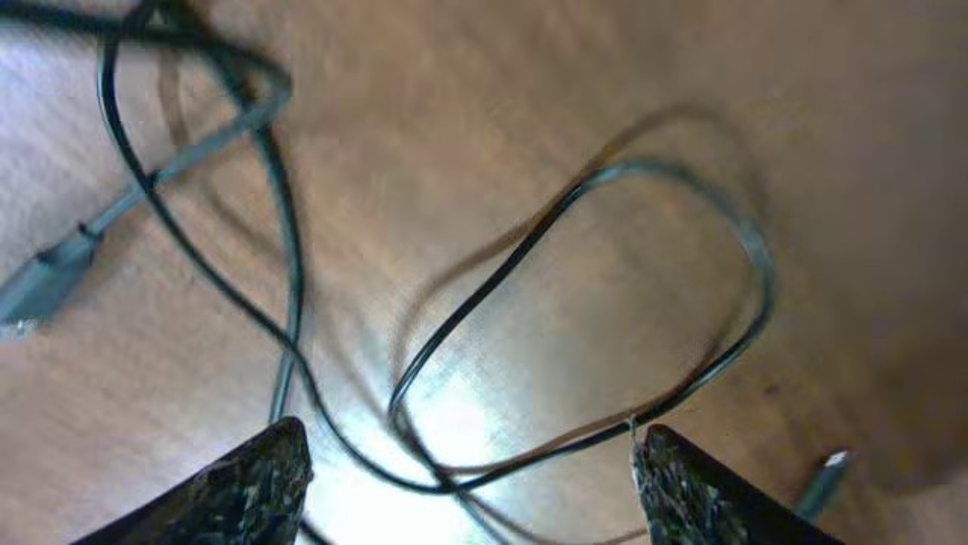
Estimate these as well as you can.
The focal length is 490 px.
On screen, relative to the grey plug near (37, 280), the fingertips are lower.
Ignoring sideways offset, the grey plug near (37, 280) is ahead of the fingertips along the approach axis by 6cm.
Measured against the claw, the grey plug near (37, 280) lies left.
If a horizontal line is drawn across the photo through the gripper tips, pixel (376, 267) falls above it.
